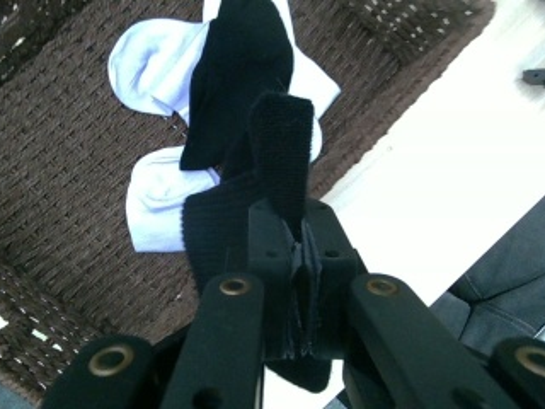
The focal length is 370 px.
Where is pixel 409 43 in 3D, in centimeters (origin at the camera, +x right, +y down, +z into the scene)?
(11.4, -13.5, 31.5)

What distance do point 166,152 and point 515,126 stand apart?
0.348 metres

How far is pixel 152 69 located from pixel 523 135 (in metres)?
0.370

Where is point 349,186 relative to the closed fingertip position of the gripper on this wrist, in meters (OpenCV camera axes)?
(0.071, -0.025, 0.250)

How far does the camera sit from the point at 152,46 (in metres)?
0.312

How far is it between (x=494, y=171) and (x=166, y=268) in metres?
0.340

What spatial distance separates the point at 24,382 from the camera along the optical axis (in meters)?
0.218

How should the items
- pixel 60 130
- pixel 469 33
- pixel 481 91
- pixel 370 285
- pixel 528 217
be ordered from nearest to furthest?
1. pixel 370 285
2. pixel 469 33
3. pixel 60 130
4. pixel 481 91
5. pixel 528 217

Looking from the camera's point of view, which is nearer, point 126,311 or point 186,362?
point 186,362

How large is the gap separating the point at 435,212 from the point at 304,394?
226 millimetres

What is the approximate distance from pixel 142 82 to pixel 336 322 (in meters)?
0.295

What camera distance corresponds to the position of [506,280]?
0.507 m

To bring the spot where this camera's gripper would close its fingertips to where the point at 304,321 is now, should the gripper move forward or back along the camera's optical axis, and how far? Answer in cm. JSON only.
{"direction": "back", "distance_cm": 2.7}

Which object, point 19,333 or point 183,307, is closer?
point 19,333

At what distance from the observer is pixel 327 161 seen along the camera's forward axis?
0.281 m

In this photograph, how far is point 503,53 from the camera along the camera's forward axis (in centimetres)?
37.7

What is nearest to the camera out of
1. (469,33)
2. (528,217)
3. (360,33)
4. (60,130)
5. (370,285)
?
(370,285)

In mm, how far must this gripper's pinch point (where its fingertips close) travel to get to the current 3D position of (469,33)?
211

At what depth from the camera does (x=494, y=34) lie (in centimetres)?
37.4

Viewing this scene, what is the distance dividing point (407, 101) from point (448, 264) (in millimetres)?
218

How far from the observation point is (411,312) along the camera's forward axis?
6.7 centimetres

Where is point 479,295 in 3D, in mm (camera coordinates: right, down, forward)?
(291, 129, 534)

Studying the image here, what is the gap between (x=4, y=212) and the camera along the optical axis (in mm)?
309

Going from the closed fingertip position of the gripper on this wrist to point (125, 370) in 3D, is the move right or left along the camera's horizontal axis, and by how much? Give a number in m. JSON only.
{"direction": "left", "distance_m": 0.025}

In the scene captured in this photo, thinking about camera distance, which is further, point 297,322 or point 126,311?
point 126,311

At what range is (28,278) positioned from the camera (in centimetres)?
31.0

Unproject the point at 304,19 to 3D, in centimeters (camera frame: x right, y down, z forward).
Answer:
(2.8, -16.8, 33.6)
